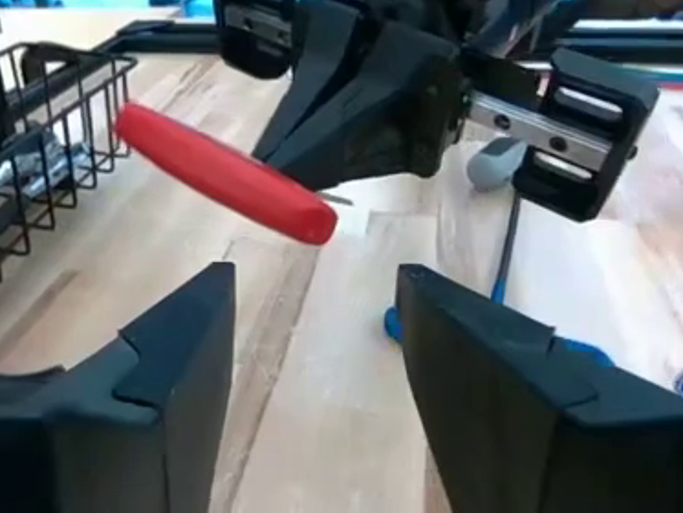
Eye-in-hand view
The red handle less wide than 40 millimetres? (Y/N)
Y
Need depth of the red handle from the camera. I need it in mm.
155 millimetres
